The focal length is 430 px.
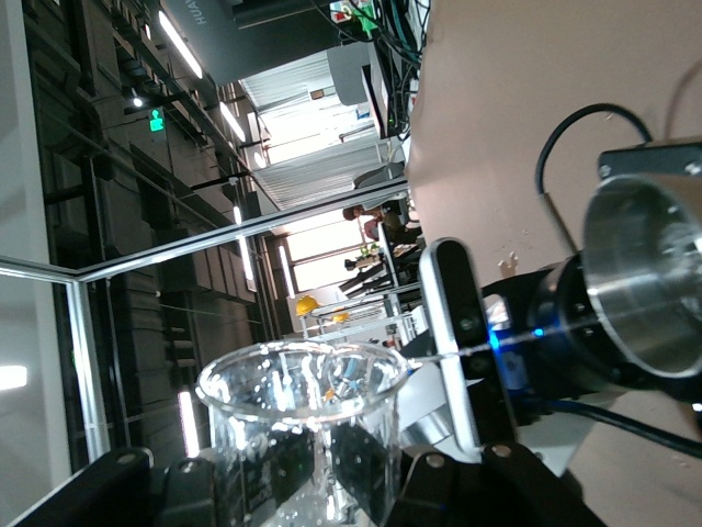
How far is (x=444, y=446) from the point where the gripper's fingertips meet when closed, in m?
0.086

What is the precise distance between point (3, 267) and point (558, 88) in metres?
1.336

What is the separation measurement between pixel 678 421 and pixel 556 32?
32.3 centimetres

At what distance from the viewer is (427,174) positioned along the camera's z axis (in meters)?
1.027

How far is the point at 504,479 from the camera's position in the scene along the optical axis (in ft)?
0.319

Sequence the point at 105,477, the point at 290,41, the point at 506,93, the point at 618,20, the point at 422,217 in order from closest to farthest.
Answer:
the point at 105,477, the point at 618,20, the point at 506,93, the point at 290,41, the point at 422,217

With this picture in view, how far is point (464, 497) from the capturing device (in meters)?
0.097

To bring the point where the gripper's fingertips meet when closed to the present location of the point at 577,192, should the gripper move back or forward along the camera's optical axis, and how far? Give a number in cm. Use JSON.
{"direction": "forward", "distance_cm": 21.8}

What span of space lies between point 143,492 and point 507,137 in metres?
0.508

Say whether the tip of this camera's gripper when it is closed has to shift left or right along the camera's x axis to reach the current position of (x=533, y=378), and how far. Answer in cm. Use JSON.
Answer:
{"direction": "right", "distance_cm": 9.4}

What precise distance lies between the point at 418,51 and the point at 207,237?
2.851 feet

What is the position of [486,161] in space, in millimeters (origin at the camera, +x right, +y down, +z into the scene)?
(187, -146, 596)

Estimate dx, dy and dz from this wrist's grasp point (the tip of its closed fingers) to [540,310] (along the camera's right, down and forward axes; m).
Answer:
(0.095, -0.039, 0.028)

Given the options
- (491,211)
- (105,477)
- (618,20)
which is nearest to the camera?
(105,477)

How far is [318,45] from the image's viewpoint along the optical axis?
103.4 centimetres

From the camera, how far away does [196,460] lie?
0.362 feet

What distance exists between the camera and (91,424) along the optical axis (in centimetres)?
129.2

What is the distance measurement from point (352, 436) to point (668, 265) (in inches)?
5.04

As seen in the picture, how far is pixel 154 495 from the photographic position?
0.327 feet

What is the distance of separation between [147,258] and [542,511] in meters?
1.462

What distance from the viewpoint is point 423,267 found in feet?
0.630

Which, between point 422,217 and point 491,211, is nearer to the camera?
point 491,211

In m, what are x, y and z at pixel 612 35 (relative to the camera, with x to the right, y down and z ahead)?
(0.176, -0.156, 0.285)

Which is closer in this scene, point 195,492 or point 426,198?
point 195,492

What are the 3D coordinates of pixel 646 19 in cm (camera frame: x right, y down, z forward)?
(17.7, -14.9, 25.5)

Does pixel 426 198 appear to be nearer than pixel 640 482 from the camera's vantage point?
No

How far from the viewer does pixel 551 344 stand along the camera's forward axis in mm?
186
